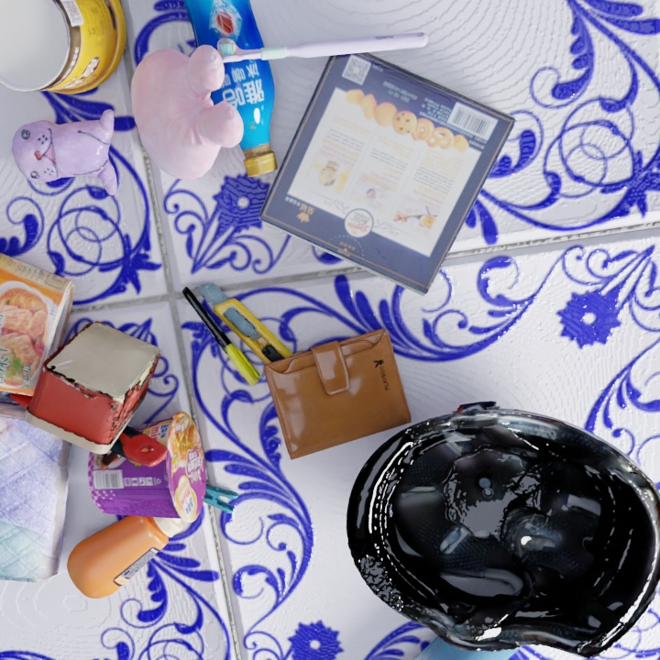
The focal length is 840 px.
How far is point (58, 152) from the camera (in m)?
0.82
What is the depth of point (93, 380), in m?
0.78
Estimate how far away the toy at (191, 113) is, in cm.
76.9
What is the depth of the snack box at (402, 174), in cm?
79.8
